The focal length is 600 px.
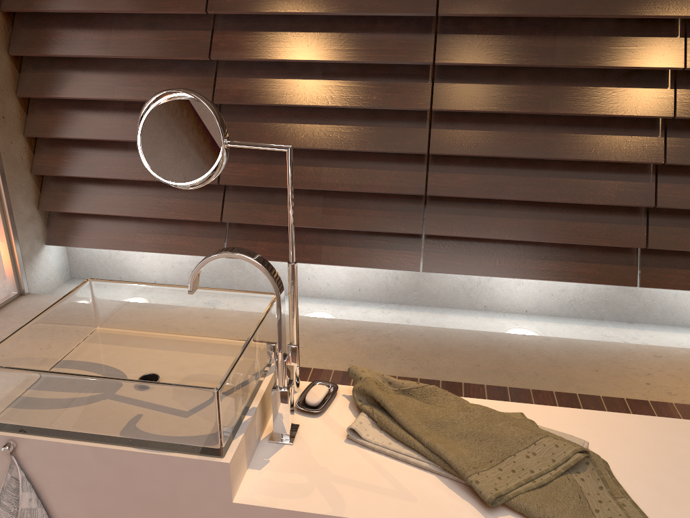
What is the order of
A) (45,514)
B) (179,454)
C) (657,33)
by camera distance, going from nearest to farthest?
1. (179,454)
2. (45,514)
3. (657,33)

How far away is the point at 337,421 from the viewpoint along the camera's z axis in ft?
3.71

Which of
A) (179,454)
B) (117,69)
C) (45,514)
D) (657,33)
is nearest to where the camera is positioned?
(179,454)

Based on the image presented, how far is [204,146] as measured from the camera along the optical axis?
3.59 ft

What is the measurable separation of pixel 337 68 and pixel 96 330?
178cm

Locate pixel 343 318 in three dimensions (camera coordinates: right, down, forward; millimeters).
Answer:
(-8, 297, 2973)

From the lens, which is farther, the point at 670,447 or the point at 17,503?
the point at 670,447

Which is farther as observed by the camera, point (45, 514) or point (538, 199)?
point (538, 199)

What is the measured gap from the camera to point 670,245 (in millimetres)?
2625

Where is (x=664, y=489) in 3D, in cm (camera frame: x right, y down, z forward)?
(52, 38, 98)

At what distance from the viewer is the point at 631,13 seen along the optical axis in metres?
2.32

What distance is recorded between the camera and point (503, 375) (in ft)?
7.83

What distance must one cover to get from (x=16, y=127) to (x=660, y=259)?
3.08 meters

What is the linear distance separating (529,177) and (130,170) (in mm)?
1891

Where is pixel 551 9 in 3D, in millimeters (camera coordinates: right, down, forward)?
(817, -987, 2363)

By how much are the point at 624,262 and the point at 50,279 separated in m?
2.90

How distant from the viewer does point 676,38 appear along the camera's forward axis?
2.37 m

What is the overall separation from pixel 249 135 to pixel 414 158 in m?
0.77

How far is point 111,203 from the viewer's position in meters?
3.01

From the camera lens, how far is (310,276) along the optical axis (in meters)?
3.15

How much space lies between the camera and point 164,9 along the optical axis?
259cm

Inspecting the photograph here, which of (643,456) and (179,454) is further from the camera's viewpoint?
(643,456)

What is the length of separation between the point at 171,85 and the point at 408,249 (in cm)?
134
